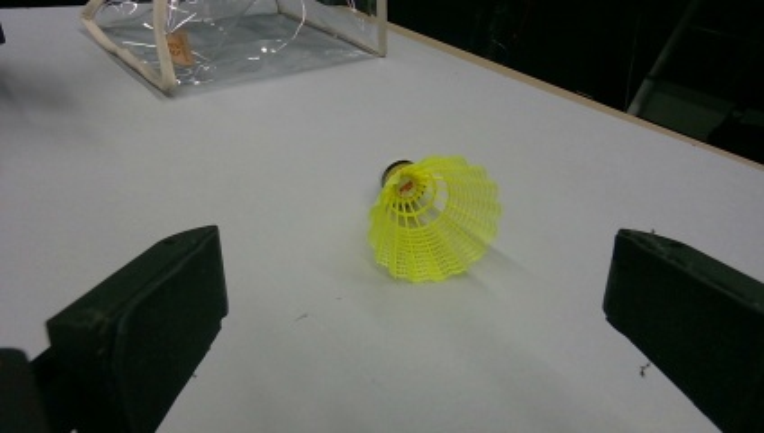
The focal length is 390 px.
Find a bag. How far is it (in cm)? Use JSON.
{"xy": [229, 27], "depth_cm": 45.7}
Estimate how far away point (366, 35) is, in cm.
46.1
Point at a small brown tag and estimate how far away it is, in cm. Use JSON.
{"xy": [179, 46], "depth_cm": 33.2}
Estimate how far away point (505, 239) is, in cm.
22.9
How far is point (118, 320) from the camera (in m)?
0.054
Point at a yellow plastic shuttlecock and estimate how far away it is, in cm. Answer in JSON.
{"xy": [436, 211], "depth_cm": 22.9}
